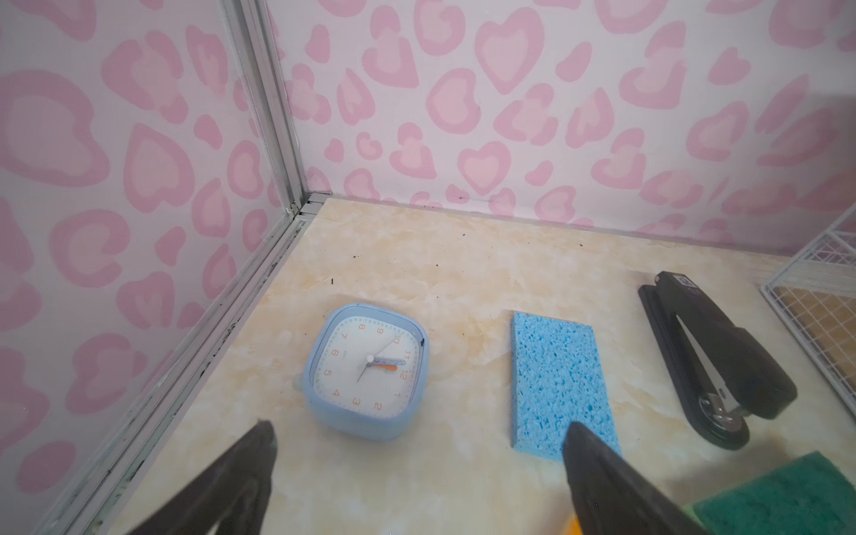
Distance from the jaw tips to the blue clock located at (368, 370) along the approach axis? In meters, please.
About 0.114 m.
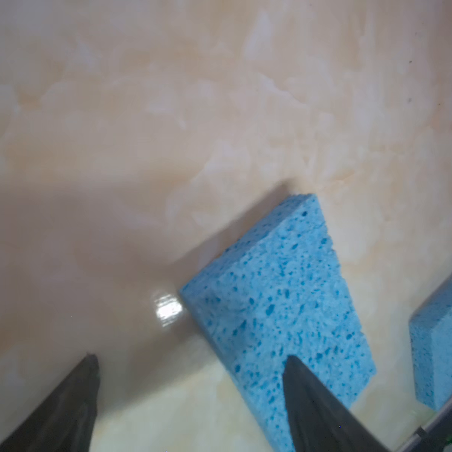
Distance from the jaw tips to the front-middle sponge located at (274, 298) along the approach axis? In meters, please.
About 0.027 m.
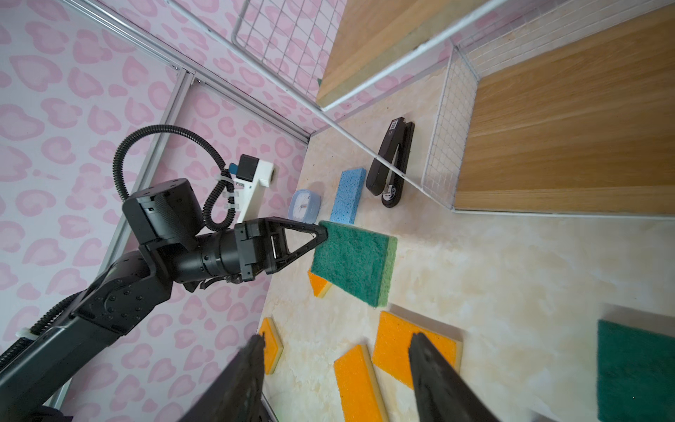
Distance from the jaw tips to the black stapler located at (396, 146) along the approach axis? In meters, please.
About 0.374 m.
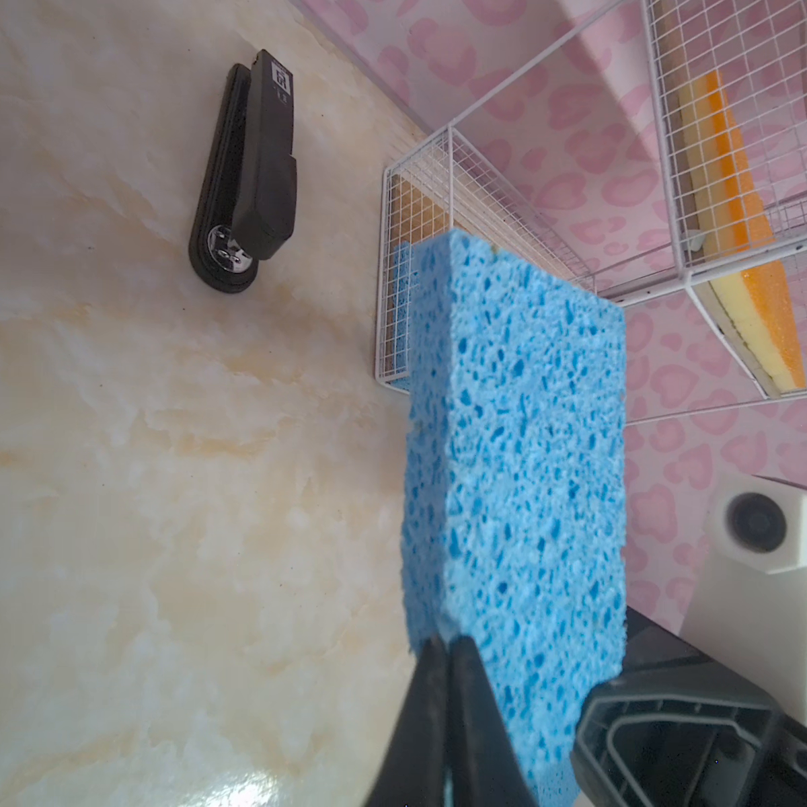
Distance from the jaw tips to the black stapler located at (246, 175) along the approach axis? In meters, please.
About 0.234 m.
